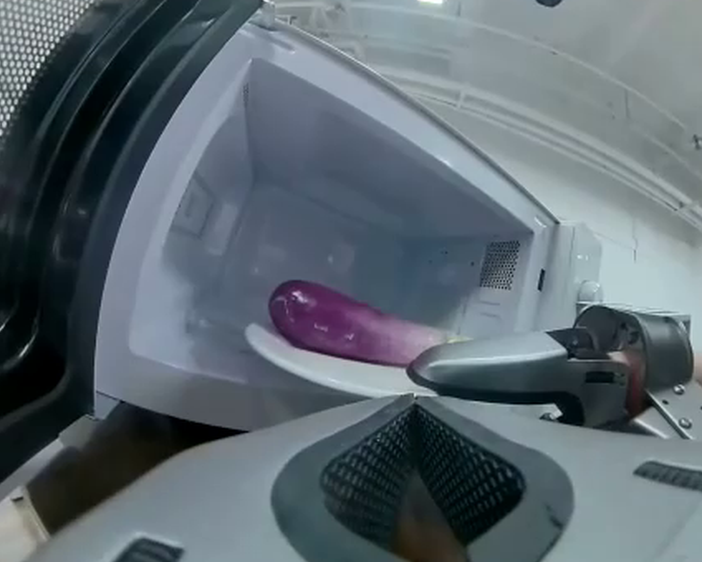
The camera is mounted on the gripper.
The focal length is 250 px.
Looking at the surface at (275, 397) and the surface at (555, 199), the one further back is the surface at (555, 199).
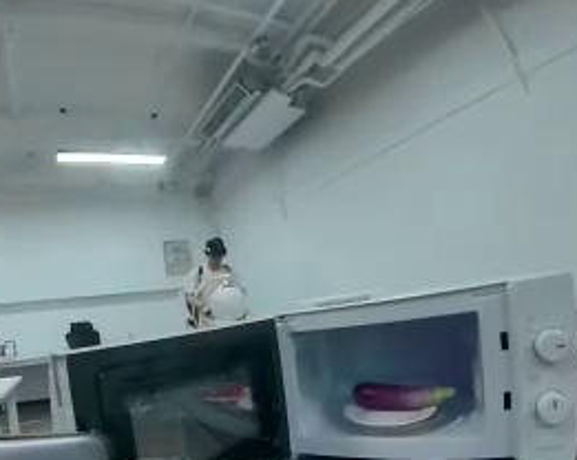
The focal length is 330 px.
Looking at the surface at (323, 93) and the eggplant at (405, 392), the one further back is the surface at (323, 93).
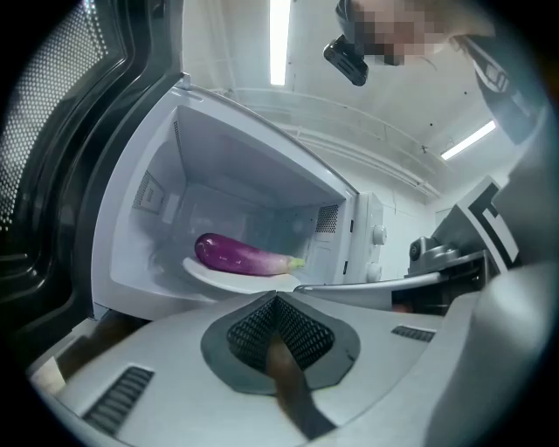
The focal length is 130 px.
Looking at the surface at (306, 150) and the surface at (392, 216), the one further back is the surface at (392, 216).
